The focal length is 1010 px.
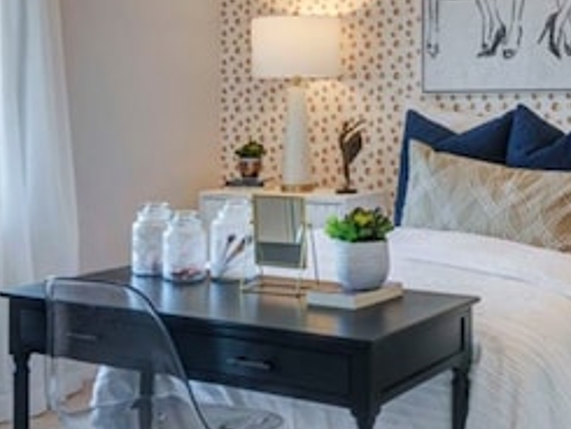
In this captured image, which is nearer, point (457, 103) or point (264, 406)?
point (264, 406)

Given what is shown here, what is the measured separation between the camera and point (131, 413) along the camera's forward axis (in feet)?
7.90

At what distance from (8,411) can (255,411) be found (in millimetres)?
1907

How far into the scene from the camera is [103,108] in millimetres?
4528

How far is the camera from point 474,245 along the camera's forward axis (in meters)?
3.21

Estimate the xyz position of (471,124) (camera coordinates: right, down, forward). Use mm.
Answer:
(803, -386, 4313)

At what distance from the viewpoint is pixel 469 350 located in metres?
2.32

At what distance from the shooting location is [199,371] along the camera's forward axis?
7.25ft

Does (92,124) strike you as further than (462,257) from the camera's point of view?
Yes

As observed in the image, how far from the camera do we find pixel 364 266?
231 centimetres

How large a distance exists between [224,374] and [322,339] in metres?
0.28

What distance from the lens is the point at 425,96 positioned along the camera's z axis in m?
4.63

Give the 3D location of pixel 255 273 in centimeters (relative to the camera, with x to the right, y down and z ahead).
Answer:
(-8, 15, 259)

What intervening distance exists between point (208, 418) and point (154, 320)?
13.8 inches

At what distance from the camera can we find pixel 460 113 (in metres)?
4.51

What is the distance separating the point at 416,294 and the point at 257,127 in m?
2.88

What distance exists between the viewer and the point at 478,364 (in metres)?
2.32

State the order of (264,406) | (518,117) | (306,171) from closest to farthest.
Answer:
(264,406), (518,117), (306,171)

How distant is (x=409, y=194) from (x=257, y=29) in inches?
49.6

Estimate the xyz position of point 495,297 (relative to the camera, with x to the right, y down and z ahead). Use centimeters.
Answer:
(56, 22, 266)

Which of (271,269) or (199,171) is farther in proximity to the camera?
(199,171)

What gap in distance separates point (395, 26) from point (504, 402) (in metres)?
2.78

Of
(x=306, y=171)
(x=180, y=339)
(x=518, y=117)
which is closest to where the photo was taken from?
(x=180, y=339)
